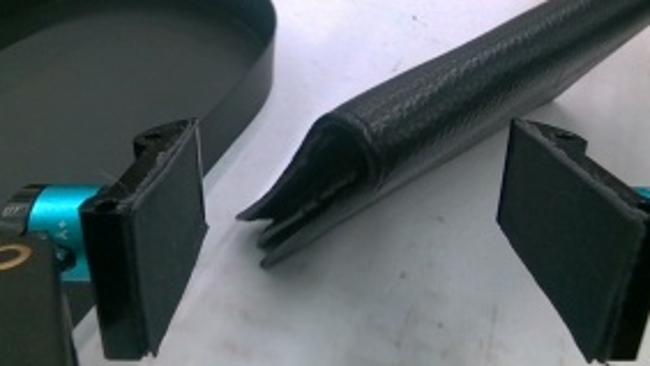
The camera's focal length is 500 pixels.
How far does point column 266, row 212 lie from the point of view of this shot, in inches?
6.7 inches
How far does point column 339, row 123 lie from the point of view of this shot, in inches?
4.4 inches
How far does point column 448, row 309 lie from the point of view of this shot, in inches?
6.9 inches
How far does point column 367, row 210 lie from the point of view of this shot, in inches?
7.9 inches
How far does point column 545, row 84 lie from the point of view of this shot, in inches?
6.2 inches
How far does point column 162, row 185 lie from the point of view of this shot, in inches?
3.3 inches
